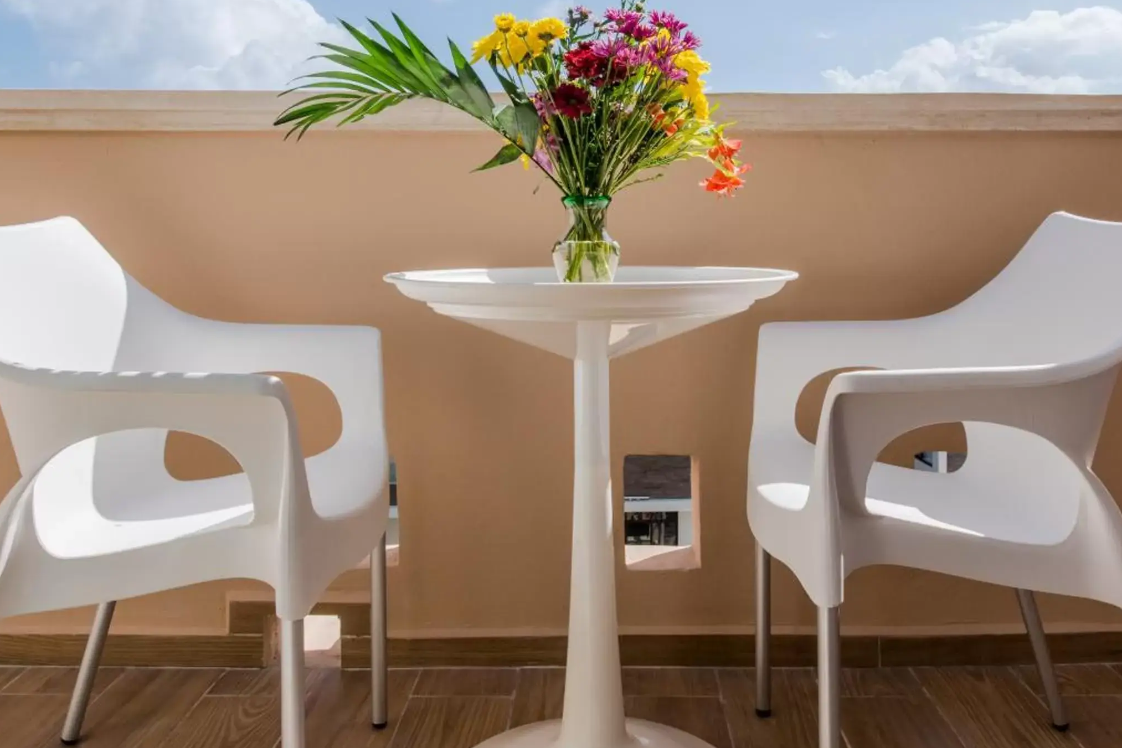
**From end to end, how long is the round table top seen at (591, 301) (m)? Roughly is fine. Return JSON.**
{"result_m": 0.5}

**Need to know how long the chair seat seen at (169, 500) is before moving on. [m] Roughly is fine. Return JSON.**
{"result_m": 0.5}

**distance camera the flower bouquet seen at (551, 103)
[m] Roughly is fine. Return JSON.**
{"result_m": 1.6}

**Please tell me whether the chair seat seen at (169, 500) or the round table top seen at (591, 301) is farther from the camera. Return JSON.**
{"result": "chair seat"}

